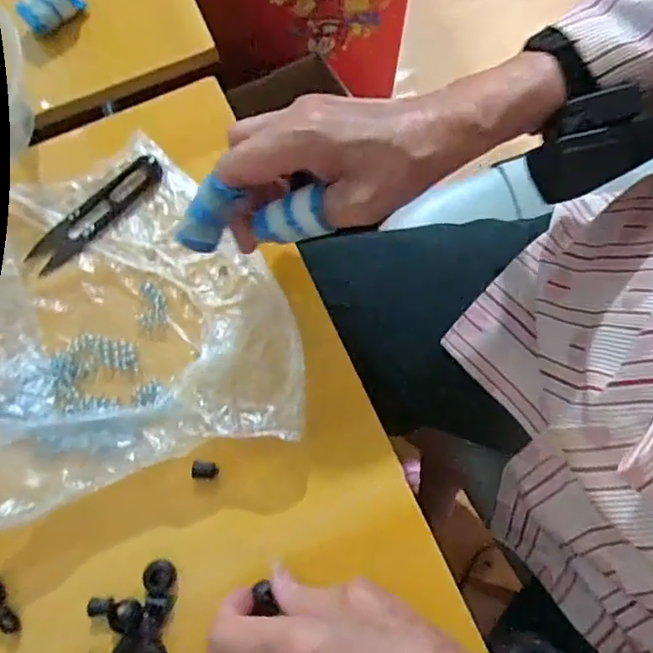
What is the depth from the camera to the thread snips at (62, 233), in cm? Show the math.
Opposite edges: (26, 262), (153, 156)
True size parallel to the image plane: about 10.7 cm
Size in pixels = sqrt((153 - 26)^2 + (262 - 156)^2) = 165 px
Focal length: about 580 px
Depth = focal length * true size / size in pixels = 580 * 10.7 / 165 = 37.6 cm
